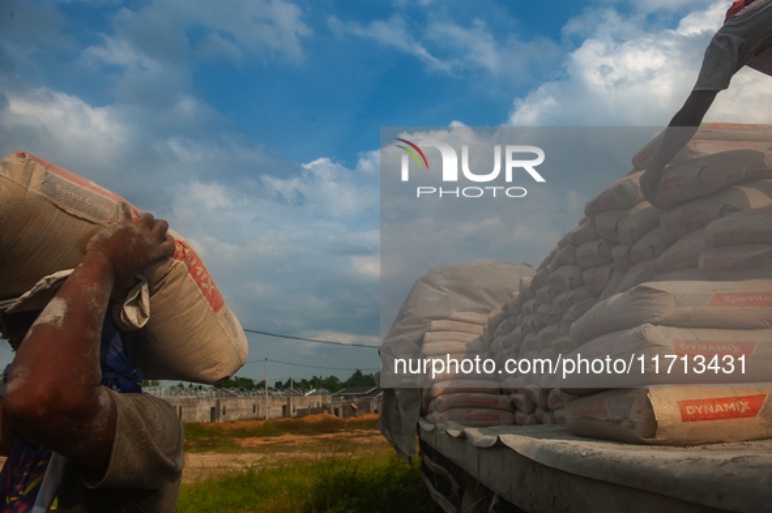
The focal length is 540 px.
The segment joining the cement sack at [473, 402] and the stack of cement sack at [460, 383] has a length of 18 centimetres.
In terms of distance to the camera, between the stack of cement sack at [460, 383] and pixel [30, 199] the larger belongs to the stack of cement sack at [460, 383].
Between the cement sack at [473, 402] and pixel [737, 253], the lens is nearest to pixel [737, 253].
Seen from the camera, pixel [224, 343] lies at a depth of 180 centimetres.
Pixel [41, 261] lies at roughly 153 centimetres from the camera.
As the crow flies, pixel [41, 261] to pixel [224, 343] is 58 centimetres.
